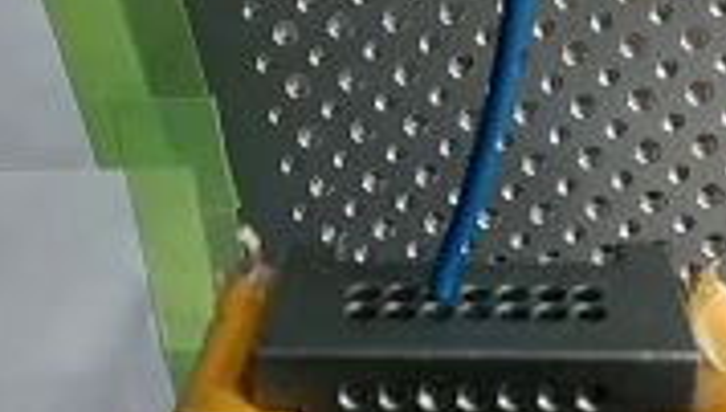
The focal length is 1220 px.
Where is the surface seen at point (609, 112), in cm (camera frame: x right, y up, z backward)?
(8.6, 3.3, -42.3)

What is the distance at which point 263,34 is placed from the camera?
1.421 ft

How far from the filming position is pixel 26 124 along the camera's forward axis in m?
0.467

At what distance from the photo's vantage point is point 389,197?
17.84 inches

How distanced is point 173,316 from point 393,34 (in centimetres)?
15.0

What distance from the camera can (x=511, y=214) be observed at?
1.467 feet

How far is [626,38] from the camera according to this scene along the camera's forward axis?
41.3 centimetres

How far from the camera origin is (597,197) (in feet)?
1.448

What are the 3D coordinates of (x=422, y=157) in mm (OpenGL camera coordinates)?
(21, 18, -443)

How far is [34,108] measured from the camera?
46.3 cm

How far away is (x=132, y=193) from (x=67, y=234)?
0.035m

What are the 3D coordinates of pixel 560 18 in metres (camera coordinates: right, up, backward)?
(0.067, 0.064, -0.411)

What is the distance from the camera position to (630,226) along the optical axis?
446 millimetres

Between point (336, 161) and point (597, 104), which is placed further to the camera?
point (336, 161)

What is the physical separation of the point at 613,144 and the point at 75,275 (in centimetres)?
21.8

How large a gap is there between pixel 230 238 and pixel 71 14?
10.1cm

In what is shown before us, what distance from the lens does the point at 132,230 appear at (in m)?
0.480

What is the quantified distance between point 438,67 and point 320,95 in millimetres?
45

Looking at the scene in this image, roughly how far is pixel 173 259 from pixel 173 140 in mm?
51
